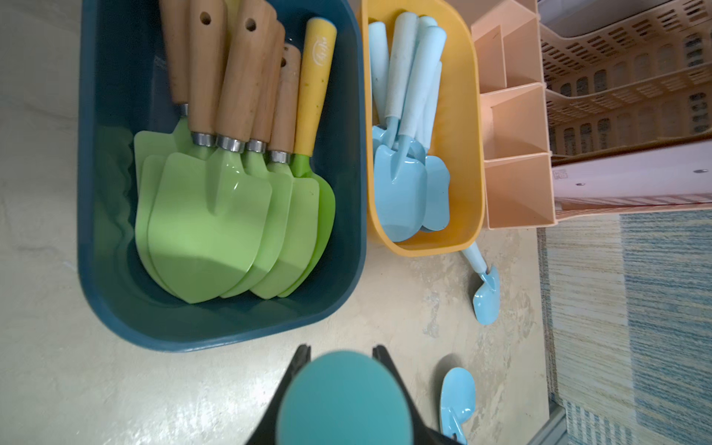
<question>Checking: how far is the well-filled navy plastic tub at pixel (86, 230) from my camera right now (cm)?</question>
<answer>11.5 centimetres</answer>
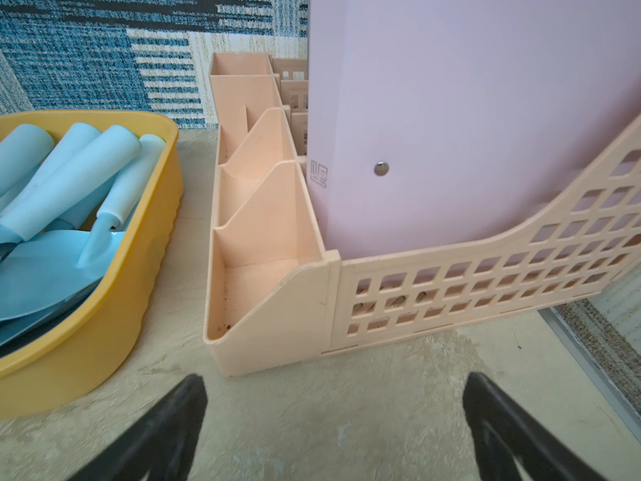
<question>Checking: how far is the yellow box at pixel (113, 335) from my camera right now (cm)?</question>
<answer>16.4 centimetres</answer>
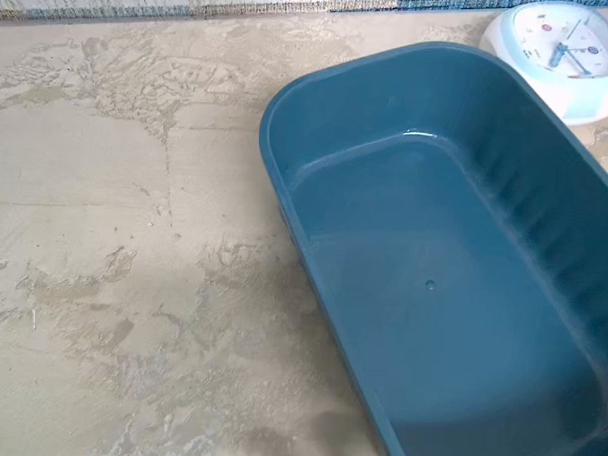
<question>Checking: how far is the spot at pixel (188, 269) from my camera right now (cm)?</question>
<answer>26.8 centimetres</answer>
